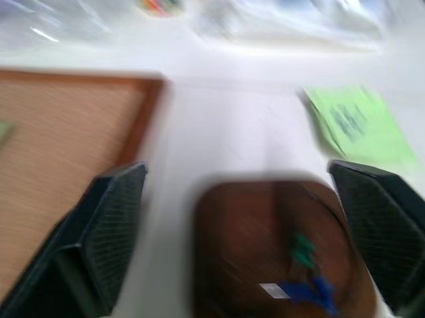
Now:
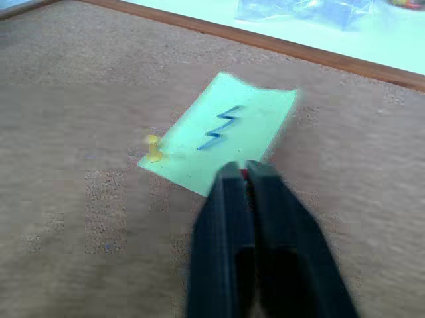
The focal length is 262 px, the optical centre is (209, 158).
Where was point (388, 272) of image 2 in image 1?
hidden
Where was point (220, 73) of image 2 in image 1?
out of view
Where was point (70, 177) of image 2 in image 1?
out of view
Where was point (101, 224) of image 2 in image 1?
out of view
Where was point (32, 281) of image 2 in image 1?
out of view
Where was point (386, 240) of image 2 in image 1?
hidden
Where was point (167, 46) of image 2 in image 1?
out of view
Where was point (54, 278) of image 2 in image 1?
out of view
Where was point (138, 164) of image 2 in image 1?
out of view
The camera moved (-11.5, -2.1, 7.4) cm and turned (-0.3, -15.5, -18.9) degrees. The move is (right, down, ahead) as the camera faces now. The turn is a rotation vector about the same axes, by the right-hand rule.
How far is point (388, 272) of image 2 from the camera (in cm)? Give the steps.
Same point in image 1: hidden, so can't triangulate
Estimated depth ≈ 9.9 cm
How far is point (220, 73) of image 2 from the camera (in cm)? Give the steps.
Same point in image 1: out of view, so can't triangulate
Estimated depth ≈ 18.8 cm
